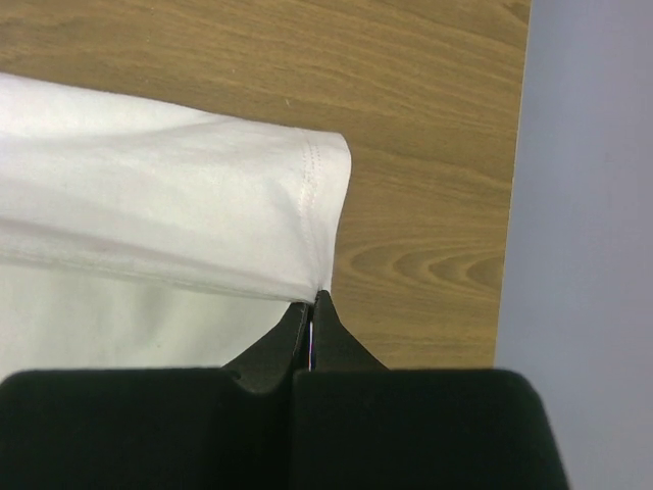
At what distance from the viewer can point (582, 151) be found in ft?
0.845

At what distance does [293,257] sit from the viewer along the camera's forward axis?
19.5 centimetres

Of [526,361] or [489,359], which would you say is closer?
[489,359]

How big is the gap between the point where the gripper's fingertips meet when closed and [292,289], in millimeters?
47

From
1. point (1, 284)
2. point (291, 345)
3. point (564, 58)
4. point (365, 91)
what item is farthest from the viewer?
point (564, 58)

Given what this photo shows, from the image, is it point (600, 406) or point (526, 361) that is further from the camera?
point (526, 361)

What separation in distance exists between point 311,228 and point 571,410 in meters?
0.201

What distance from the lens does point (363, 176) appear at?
0.211 m

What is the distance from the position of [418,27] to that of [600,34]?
13.0 cm

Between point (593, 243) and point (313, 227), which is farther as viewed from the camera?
point (593, 243)

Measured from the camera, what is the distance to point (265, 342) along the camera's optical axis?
9.6 cm

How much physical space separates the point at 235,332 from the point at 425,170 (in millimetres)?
134

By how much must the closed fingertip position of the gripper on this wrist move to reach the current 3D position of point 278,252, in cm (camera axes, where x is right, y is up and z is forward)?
(-1.8, 1.7, 4.3)

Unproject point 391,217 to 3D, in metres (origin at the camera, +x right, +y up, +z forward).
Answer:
(0.034, 0.016, 0.218)

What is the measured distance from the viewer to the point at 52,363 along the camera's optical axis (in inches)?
6.42

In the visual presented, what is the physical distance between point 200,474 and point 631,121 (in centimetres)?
29.4

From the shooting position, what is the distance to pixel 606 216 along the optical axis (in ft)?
0.798

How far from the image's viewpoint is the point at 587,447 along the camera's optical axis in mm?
236

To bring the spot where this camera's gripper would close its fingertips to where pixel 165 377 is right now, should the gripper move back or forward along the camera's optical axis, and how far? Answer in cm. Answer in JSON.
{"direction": "back", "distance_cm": 11.5}

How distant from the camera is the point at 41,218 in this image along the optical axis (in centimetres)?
15.9

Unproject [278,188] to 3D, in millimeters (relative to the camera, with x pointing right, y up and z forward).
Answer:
(-25, 28, 194)

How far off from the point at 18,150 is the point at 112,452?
170mm

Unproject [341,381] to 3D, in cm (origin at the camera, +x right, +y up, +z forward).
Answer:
(0.1, -1.1, 3.4)

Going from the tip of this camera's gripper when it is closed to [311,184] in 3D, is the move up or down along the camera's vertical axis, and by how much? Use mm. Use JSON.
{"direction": "up", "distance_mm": 51}

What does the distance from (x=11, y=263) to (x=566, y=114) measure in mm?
318

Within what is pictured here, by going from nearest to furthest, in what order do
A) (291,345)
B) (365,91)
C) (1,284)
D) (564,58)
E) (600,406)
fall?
(291,345)
(1,284)
(365,91)
(600,406)
(564,58)

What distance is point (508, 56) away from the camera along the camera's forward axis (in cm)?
24.9
